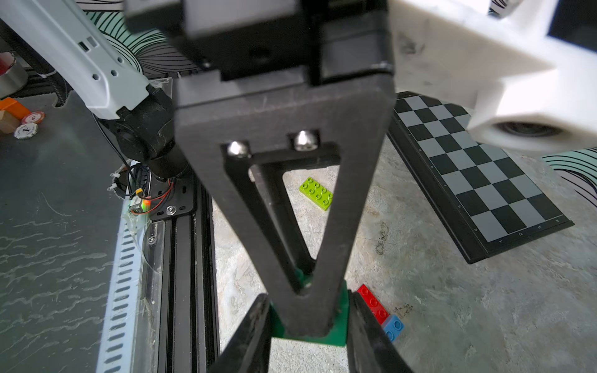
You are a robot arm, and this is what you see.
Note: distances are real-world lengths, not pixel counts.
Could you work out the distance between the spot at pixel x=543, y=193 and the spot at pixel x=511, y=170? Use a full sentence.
The spot at pixel x=543, y=193 and the spot at pixel x=511, y=170 are 2 inches apart.
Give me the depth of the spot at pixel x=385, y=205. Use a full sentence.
From the lens, the spot at pixel x=385, y=205 is about 15 inches away.
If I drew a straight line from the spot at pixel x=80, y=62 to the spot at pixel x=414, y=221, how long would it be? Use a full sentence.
The actual distance between the spot at pixel x=80, y=62 and the spot at pixel x=414, y=221 is close to 19 inches.
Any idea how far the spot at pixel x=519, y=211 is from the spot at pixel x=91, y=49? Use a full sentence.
The distance of the spot at pixel x=519, y=211 from the spot at pixel x=91, y=49 is about 25 inches.
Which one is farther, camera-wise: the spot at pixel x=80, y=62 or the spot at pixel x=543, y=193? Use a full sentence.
For the spot at pixel x=80, y=62 versus the spot at pixel x=543, y=193, the deeper object is the spot at pixel x=543, y=193.
